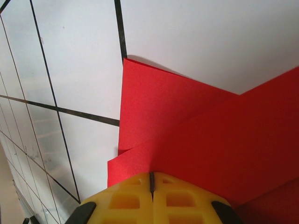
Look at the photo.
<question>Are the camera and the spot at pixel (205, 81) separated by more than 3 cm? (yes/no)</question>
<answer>yes</answer>
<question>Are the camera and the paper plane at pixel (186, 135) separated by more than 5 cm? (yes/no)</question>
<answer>yes</answer>
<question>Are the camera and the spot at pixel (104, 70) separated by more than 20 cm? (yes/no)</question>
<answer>no</answer>
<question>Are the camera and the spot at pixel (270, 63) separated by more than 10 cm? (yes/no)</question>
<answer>no</answer>
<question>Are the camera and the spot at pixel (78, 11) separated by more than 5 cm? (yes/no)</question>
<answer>yes</answer>
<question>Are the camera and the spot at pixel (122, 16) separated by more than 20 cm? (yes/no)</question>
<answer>no</answer>
